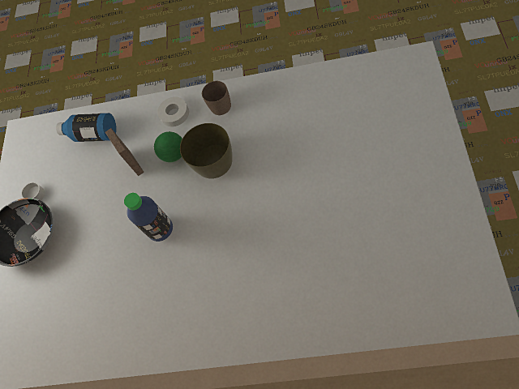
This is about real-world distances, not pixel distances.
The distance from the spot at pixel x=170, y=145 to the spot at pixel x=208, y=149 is 90 mm.
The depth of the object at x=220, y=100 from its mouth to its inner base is 52 mm.
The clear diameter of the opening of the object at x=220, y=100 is 56 mm.
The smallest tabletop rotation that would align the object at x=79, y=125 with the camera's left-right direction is 4°.
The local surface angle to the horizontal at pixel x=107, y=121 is 89°.
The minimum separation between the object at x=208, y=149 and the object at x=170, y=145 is 12 mm.
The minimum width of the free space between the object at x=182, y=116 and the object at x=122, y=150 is 100 mm.
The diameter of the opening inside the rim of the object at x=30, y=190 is 41 mm.
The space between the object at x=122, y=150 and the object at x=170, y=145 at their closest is 45 mm.
